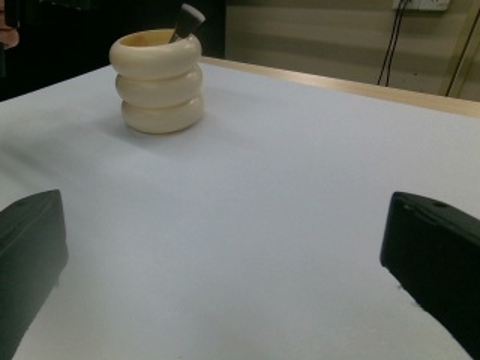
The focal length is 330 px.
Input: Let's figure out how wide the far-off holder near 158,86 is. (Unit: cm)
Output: 9.6 centimeters.
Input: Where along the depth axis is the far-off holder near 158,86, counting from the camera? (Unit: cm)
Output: 34.5 centimeters.
